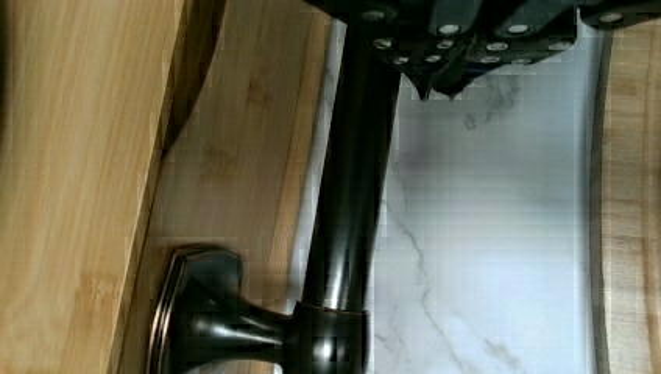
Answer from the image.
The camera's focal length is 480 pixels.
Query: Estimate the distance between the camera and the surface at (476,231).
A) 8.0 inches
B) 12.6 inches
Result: A
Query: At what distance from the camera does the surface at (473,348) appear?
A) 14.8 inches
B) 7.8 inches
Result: B
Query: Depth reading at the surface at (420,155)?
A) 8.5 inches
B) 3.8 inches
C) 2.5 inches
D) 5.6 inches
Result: A
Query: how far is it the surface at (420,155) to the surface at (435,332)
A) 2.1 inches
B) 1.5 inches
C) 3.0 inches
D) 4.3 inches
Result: C
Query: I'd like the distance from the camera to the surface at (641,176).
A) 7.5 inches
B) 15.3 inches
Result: A
